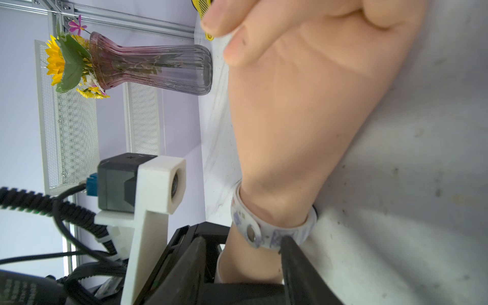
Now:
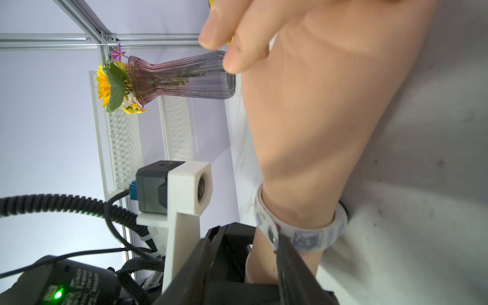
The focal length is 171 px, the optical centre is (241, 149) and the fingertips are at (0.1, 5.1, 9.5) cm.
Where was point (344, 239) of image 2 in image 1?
[310, 237]
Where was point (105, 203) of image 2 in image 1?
[54, 199]
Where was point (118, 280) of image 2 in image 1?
[64, 290]
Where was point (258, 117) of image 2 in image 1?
[244, 116]
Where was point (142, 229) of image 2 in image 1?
[100, 229]
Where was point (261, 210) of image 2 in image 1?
[240, 209]
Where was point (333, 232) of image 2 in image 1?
[305, 231]
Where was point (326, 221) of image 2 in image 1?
[301, 220]
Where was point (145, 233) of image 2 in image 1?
[103, 234]
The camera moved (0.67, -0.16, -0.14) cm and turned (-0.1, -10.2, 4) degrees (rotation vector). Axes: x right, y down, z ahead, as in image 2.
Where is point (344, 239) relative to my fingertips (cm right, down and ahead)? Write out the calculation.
Match in image 1: (310, 237)
Lens distortion: small
Corrected for the turn = (310, 237) rotated by (0.1, 10.2, -4) degrees = (355, 239)
Disparity in x = 355 - 344 = 11 px
Pixels from centre = 355 - 241 = 114 px
Depth = (focal length * move right - pixels from centre * move ahead) / disparity = (171 * 0.67 - 114 * (-0.14)) / 11 = (114.57 - (-15.96)) / 11 = 130.53 / 11 = 11.9 cm
Right of the camera ≈ 7.2 cm
Down from the camera ≈ 5.9 cm
From the fingertips = (right, down, depth) - fingertips = (7.2, 5.9, 11.9) - (0.1, 5.1, 9.5) = (7.1, 0.8, 2.4) cm
Would closing now pinch that exact spot? no
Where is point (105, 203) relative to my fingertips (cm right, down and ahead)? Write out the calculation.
Match in image 1: (54, 199)
Lens distortion: small
Corrected for the turn = (54, 199) rotated by (0.1, 10.2, -4) degrees = (114, 201)
Disparity in x = 114 - 105 = 9 px, too small to triangulate
Depth ≈ 12.7 cm
Right of the camera ≈ -10.1 cm
Down from the camera ≈ 3.8 cm
From the fingertips = (right, down, depth) - fingertips = (-10.1, 3.8, 12.7) - (0.1, 5.1, 9.5) = (-10.2, -1.3, 3.2) cm
Would closing now pinch that exact spot? no
